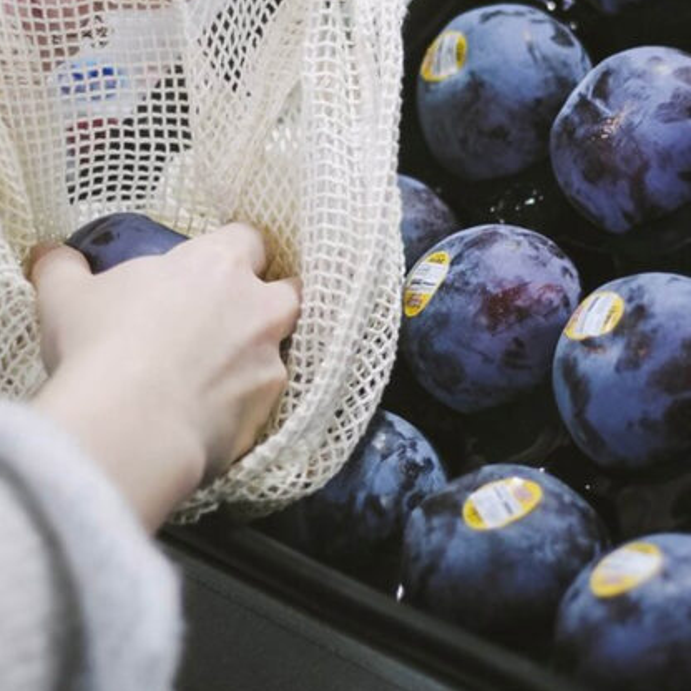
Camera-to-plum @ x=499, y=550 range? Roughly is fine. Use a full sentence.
Measured from the camera, the plum @ x=499, y=550 is 604 millimetres away.
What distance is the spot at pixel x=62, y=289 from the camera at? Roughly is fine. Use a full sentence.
The range from the camera to the spot at pixel x=62, y=289 is 649 millimetres.
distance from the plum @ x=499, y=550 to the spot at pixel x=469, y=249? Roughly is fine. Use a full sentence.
A straight line from the plum @ x=499, y=550 to the spot at pixel x=469, y=249 would be 119 millimetres long.
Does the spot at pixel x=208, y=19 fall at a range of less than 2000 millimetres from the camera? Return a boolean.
True
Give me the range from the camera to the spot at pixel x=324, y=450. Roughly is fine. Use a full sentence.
The spot at pixel x=324, y=450 is at a depth of 658 millimetres.
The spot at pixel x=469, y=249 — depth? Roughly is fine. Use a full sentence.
Seen from the camera, the spot at pixel x=469, y=249 lies at a depth of 686 millimetres.
